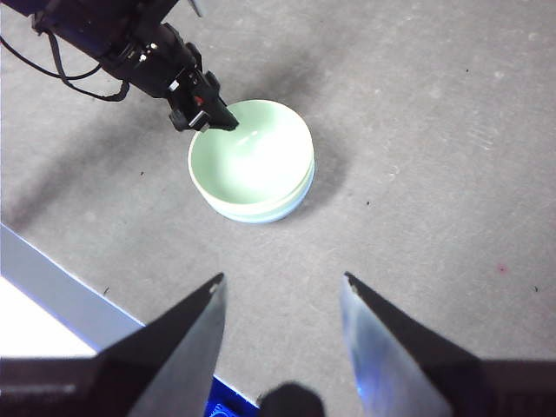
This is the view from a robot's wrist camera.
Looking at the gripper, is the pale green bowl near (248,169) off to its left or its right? left
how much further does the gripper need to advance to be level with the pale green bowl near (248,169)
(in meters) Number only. 0.347
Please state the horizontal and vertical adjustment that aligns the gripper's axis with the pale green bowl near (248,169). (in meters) left by 0.044, down by 0.058
